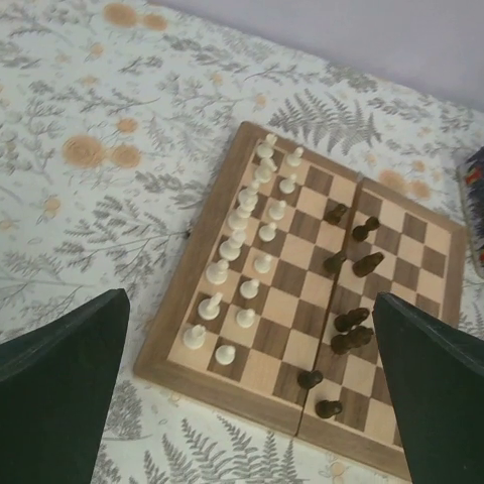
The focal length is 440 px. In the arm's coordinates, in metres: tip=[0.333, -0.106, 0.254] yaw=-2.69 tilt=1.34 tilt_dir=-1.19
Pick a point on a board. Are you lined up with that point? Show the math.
Board: at (249, 387)
Where the gripper would land if lowered straight down: (169, 389)
Gap right in the image ≈ 0.065 m
Gap up in the image ≈ 0.004 m
Image right, in the arm's axes = (cos(yaw), sin(yaw)) = (cos(-2.69), sin(-2.69)) = (-0.900, -0.436)
Image up, in the arm's axes = (-sin(yaw), cos(yaw)) = (0.436, -0.900)
Move = gap right * image right + gap up * image up = 0.065 * (-0.900, -0.436) + 0.004 * (0.436, -0.900) = (-0.057, -0.032) m
Target = tip + move = (0.333, -0.106) + (-0.057, -0.032) = (0.276, -0.138) m
Length of the move = sqrt((-0.057)^2 + (-0.032)^2) = 0.065 m
Lined up (within 0.02 m)? 0.065 >= 0.02, so no
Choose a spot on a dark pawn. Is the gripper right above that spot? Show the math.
Dark pawn: at (362, 231)
Where the gripper would land if lowered straight down: (169, 389)
Gap right in the image ≈ 0.180 m
Gap up in the image ≈ 0.162 m
Image right, in the arm's axes = (cos(yaw), sin(yaw)) = (cos(-2.69), sin(-2.69)) = (-0.900, -0.436)
Image up, in the arm's axes = (-sin(yaw), cos(yaw)) = (0.436, -0.900)
Move = gap right * image right + gap up * image up = 0.180 * (-0.900, -0.436) + 0.162 * (0.436, -0.900) = (-0.091, -0.224) m
Target = tip + move = (0.333, -0.106) + (-0.091, -0.224) = (0.242, -0.330) m
Length of the move = sqrt((-0.091)^2 + (-0.224)^2) = 0.242 m
Lined up (within 0.02 m)? 0.242 >= 0.02, so no
